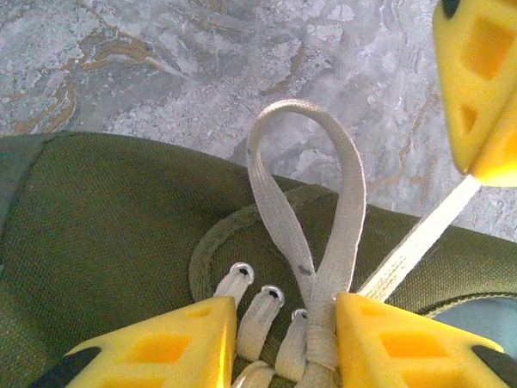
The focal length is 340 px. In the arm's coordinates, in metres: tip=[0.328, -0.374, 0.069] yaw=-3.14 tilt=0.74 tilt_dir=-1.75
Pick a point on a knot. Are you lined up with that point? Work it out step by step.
Knot: at (320, 337)
Where the gripper would land if lowered vertically: (282, 313)
Gap right in the image: about 0.008 m
Gap up in the image: about -0.005 m
Image right, in the arm's axes = (cos(yaw), sin(yaw)) = (cos(-3.14), sin(-3.14)) = (-1.000, -0.002)
Image up, in the arm's axes = (-sin(yaw), cos(yaw)) = (0.002, -1.000)
Move = gap right * image right + gap up * image up = 0.008 * (-1.000, -0.002) + (-0.005) * (0.002, -1.000) = (-0.008, 0.005) m
Goal = tip + move = (0.328, -0.374) + (-0.008, 0.005) = (0.320, -0.369) m
Distance to move = sqrt((-0.008)^2 + 0.005^2) = 0.009 m
Lined up (within 0.02 m)? 0.009 < 0.02, so yes
